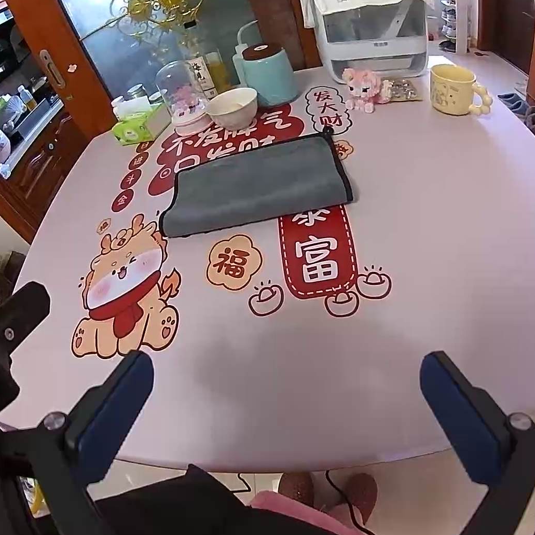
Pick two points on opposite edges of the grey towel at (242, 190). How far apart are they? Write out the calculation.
Real size ~ 29.4 cm
Endpoints: (163, 211), (341, 164)
Apparent size = sqrt((341 - 163)**2 + (211 - 164)**2) = 184 px
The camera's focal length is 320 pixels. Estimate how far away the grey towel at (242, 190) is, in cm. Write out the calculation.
Depth = focal length * real size / apparent size = 320 * 29.4 / 184 = 51.1 cm
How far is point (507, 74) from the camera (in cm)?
194.5
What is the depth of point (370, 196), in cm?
44.8
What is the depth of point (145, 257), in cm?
48.0
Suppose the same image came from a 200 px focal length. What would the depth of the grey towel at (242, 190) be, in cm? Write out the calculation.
Depth = focal length * real size / apparent size = 200 * 29.4 / 184 = 32.0 cm
